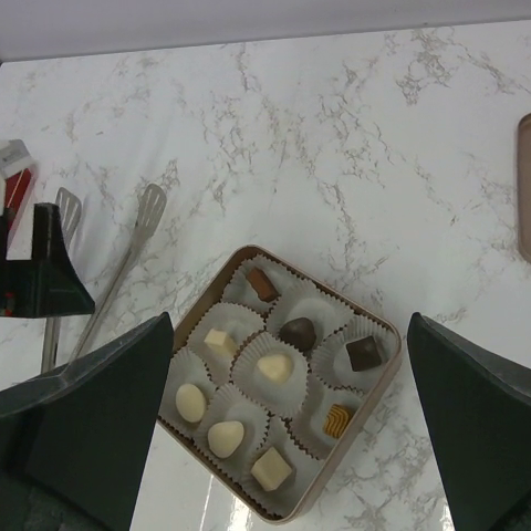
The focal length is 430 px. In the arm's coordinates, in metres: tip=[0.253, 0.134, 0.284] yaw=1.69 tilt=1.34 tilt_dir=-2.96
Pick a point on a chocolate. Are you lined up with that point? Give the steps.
Chocolate: pixel (363, 351)
Spot straight below the gripper: (357, 414)
Offset right in the picture ≈ 0.006 m
Offset up in the picture ≈ 0.060 m
Picture right, in the arm's axes = (cos(yaw), sin(yaw)) = (cos(1.69), sin(1.69)) = (-0.119, 0.993)
Picture up, in the arm's axes = (-sin(yaw), cos(yaw)) = (-0.993, -0.119)
Move = offset right × picture right + offset up × picture up = 0.006 × (-0.119, 0.993) + 0.060 × (-0.993, -0.119) = (-0.060, -0.001) m
Target = tip + move = (0.253, 0.134) + (-0.060, -0.001) = (0.193, 0.133) m
Length of the move = √((-0.060)² + (-0.001)²) = 0.060 m
Lined up (within 0.02 m)? 0.060 ≥ 0.02, so no
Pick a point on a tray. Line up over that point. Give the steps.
Tray: pixel (210, 295)
Spot straight below the gripper: (357, 414)
Offset right in the picture ≈ -0.137 m
Offset up in the picture ≈ 0.118 m
Picture right, in the arm's axes = (cos(yaw), sin(yaw)) = (cos(1.69), sin(1.69)) = (-0.119, 0.993)
Picture up, in the arm's axes = (-sin(yaw), cos(yaw)) = (-0.993, -0.119)
Move = offset right × picture right + offset up × picture up = -0.137 × (-0.119, 0.993) + 0.118 × (-0.993, -0.119) = (-0.101, -0.150) m
Target = tip + move = (0.253, 0.134) + (-0.101, -0.150) = (0.152, -0.016) m
Length of the move = √((-0.101)² + (-0.150)²) = 0.181 m
Lined up before the move (within 0.02 m)? 0.181 ≥ 0.02, so no
